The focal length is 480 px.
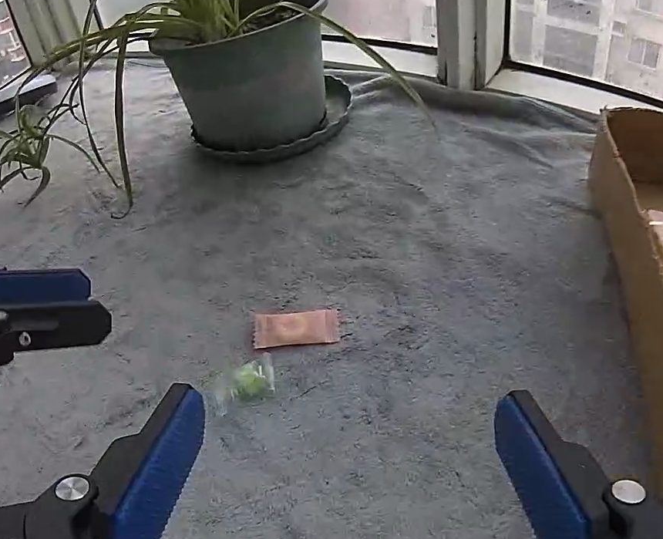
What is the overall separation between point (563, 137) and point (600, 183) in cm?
8.4

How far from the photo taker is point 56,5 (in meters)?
0.64

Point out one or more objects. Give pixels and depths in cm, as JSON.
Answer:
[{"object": "pink snack packet", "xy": [294, 328], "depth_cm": 26.9}, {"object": "cardboard box", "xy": [620, 215], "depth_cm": 24.4}, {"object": "potted spider plant", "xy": [250, 84], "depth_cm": 33.9}]

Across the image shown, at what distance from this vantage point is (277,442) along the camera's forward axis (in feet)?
0.74

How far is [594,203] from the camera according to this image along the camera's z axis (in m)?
0.30

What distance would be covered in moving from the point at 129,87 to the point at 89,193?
0.812ft

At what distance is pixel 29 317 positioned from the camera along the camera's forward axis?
6.13 inches

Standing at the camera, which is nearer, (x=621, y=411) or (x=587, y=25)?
(x=621, y=411)

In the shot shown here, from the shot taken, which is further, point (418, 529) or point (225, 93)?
point (225, 93)

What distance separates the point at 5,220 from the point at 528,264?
0.48 m

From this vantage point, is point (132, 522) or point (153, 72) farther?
point (153, 72)

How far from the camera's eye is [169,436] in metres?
0.09

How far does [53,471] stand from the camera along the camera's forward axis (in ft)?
0.74

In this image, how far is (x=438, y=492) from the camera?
19.8cm

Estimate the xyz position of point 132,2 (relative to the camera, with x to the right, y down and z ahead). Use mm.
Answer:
(-330, -437, 643)

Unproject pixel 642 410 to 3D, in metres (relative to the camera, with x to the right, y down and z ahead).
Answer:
(0.161, 0.074, 0.201)

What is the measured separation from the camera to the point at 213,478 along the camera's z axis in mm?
217

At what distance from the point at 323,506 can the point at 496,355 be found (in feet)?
0.39
